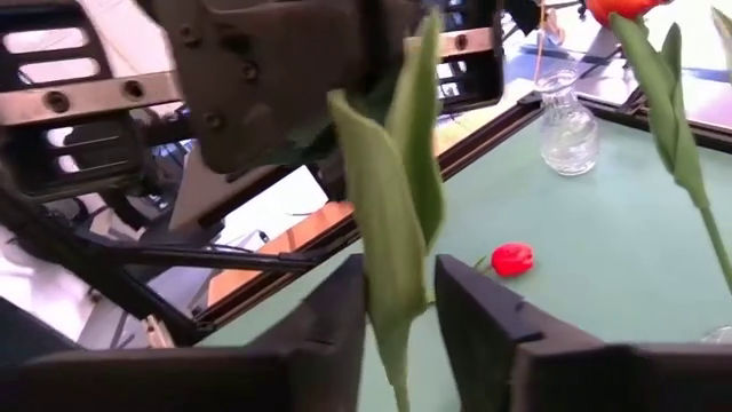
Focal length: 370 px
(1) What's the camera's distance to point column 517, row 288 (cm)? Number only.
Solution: 41.4
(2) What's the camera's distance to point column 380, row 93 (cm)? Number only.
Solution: 8.4
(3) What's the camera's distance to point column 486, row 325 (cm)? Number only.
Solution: 7.1
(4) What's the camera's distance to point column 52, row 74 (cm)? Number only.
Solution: 10.2
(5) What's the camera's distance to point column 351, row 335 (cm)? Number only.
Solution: 6.8
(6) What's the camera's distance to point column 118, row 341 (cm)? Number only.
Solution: 246.6
